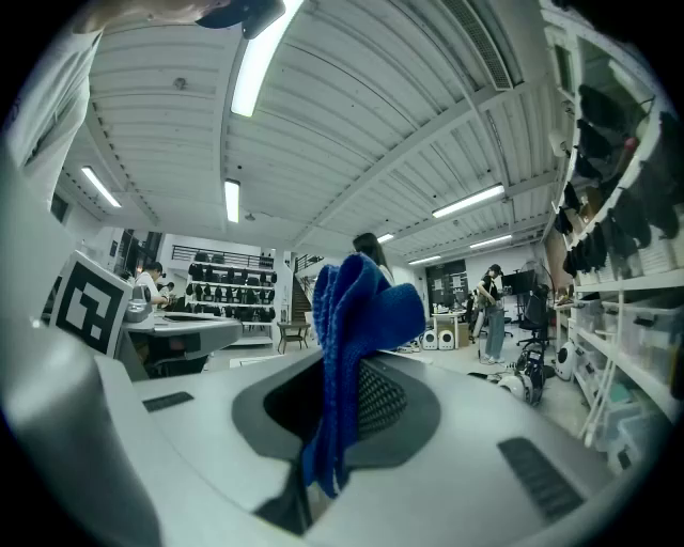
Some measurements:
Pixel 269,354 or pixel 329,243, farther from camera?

pixel 329,243

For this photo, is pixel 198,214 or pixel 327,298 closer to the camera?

pixel 327,298

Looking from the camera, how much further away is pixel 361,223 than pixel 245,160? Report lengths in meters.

1.9 meters

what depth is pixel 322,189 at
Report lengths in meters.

2.5 meters

